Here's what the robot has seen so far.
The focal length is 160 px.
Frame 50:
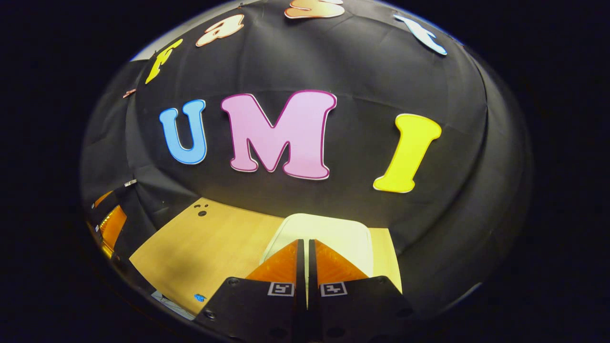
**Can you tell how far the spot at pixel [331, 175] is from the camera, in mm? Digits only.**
475

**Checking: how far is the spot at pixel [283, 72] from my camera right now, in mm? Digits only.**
312

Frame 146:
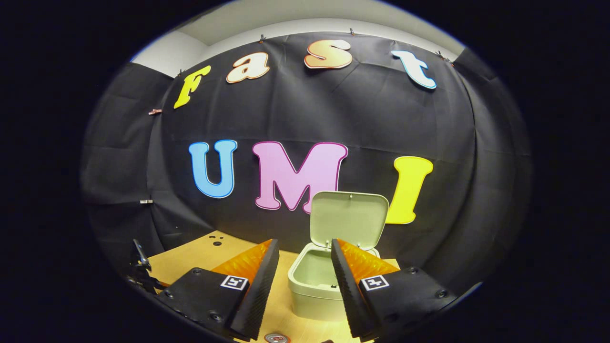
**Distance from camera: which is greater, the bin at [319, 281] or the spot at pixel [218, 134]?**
spot at pixel [218, 134]

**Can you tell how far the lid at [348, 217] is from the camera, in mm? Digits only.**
352

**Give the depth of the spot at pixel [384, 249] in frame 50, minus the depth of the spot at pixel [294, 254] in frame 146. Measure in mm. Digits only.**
-184

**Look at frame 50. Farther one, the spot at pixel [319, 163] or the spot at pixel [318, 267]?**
spot at pixel [319, 163]

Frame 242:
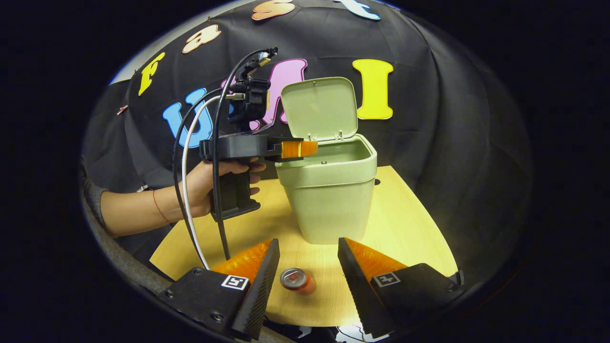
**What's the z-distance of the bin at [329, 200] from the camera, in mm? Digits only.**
294

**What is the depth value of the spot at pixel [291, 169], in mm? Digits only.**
274

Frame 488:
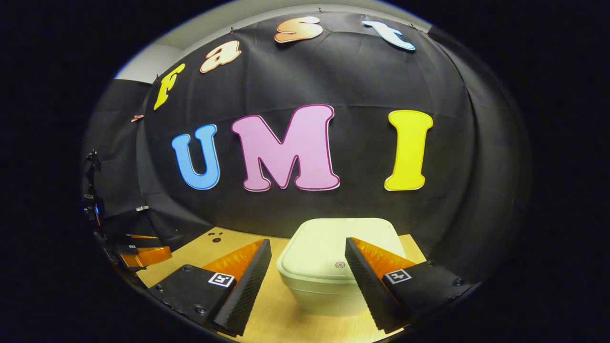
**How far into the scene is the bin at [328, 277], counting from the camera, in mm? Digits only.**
164

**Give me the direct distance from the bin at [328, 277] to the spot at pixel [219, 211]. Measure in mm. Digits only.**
700

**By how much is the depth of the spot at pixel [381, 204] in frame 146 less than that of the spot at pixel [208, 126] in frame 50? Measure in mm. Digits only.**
116

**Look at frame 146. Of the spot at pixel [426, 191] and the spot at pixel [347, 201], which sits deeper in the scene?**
spot at pixel [426, 191]

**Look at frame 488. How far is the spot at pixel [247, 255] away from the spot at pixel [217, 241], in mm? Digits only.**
770

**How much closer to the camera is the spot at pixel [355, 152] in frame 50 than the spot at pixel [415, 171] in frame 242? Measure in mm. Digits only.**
269

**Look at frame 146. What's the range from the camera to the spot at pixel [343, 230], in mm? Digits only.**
363

